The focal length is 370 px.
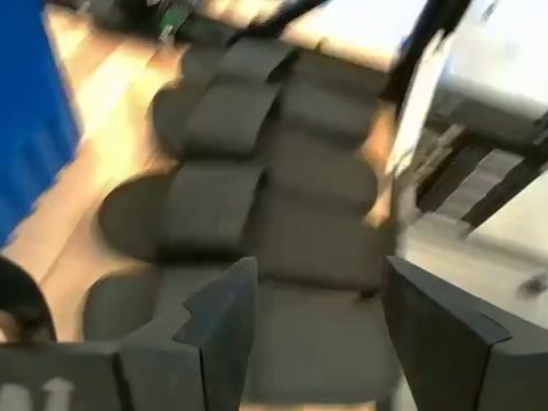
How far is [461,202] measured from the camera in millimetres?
582

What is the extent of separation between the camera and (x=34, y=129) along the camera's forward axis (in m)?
0.294

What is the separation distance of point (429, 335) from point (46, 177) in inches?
13.51

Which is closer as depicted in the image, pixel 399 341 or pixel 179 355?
pixel 179 355

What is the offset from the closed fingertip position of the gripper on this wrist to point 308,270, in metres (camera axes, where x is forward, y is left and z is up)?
(0.193, -0.015, -0.033)

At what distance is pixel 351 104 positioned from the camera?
42.1 centimetres

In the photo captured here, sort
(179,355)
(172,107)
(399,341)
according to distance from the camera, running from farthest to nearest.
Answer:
(172,107), (399,341), (179,355)

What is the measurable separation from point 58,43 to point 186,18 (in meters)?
0.158

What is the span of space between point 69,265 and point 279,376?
0.188m

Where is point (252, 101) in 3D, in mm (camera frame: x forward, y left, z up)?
(362, 20, 102)

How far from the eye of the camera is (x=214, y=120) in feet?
1.137

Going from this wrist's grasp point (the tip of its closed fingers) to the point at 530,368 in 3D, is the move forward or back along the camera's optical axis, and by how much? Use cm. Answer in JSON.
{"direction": "back", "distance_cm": 6.0}

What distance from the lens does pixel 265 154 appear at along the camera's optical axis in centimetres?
35.3

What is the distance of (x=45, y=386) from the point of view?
0.036m

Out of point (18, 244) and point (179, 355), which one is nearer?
point (179, 355)

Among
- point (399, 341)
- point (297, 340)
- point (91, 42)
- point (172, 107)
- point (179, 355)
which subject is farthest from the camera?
point (91, 42)

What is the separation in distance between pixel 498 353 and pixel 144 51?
0.504 meters

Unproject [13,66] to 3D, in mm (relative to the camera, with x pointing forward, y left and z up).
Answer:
(253, 175, 93)

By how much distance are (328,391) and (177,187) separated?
187 millimetres

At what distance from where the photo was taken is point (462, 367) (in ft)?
0.210

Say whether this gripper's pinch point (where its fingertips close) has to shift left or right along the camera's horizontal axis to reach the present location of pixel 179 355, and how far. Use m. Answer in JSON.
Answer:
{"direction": "left", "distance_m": 0.027}

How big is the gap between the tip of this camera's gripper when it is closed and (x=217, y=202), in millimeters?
187

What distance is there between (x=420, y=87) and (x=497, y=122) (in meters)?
0.145

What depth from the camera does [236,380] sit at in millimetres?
79

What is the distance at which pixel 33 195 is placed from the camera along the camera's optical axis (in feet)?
1.036

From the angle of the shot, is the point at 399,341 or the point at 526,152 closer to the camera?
the point at 399,341

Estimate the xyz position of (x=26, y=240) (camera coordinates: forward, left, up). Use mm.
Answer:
(307, 201, -28)
